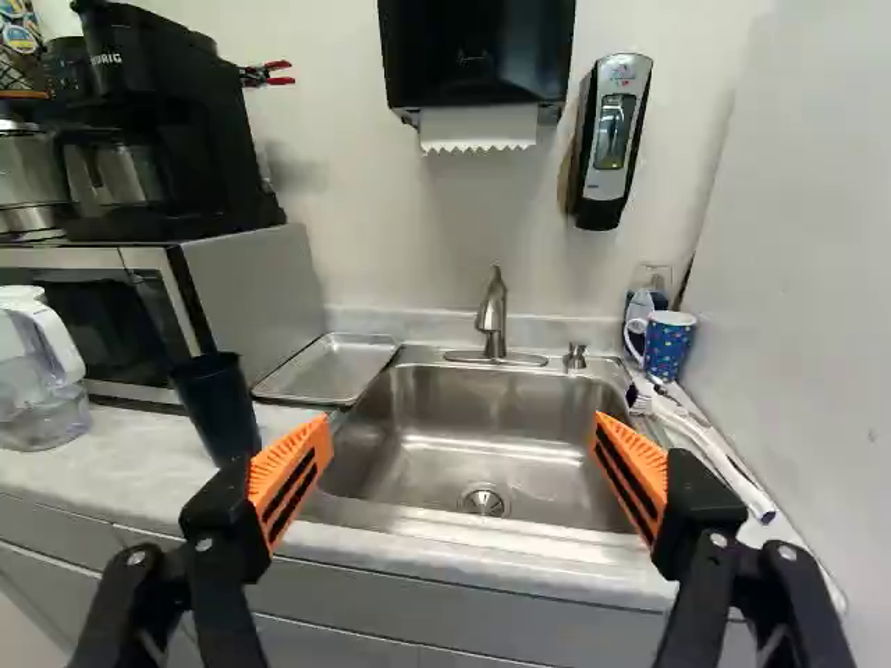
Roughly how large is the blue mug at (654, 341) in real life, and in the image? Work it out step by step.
Physical size ≈ 13.2 cm
Endpoints: (643, 368), (668, 312)
Size in the image = √((668 - 643)² + (368 - 312)²) = 61 px
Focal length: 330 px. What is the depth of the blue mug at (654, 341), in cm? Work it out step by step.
Distance = focal length × physical size / size in the image = 330 × 13.2 / 61 = 71.4 cm
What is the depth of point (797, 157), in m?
0.449
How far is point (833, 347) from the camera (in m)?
0.381
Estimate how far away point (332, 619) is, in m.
0.488
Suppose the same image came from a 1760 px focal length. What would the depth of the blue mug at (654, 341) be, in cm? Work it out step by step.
Distance = focal length × physical size / size in the image = 1760 × 13.2 / 61 = 380.9 cm
